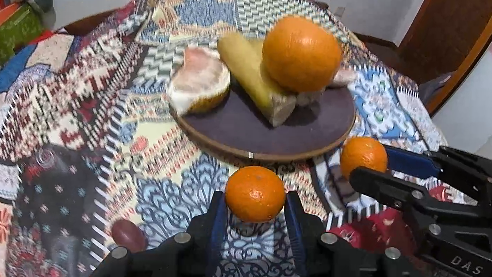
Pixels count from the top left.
To stop the small tangerine at pixel (255, 193) from being pushed sideways into the dark brown date-like fruit at pixel (127, 234), which side of the small tangerine at pixel (255, 193) should a stopper go on, right or left, as the camera sees it? Answer: left
Which of the dark brown date-like fruit at pixel (127, 234) or the small tangerine at pixel (255, 193) would come nearer the other if slid rightward in the camera's view? Answer: the dark brown date-like fruit
